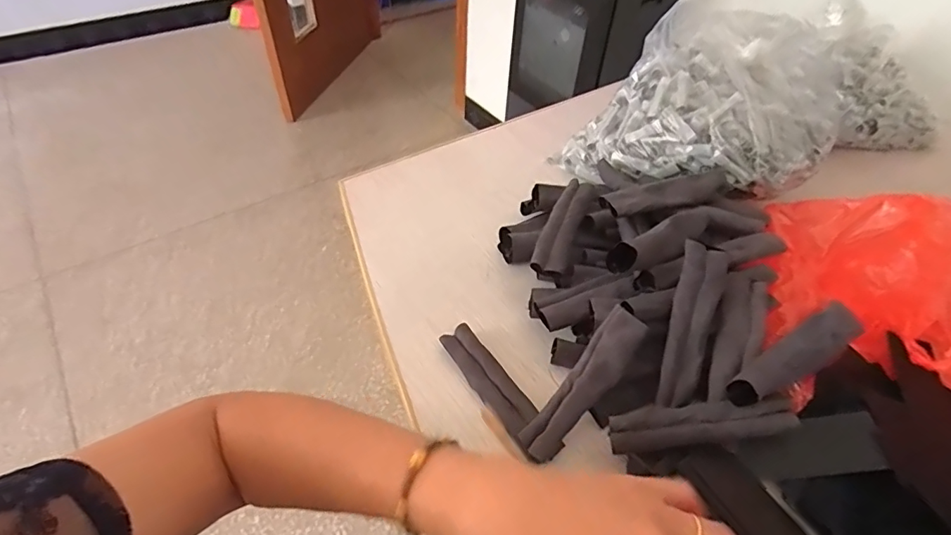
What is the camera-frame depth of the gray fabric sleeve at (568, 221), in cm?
54.3
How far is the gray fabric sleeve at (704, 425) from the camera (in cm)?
40.7
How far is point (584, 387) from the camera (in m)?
0.417
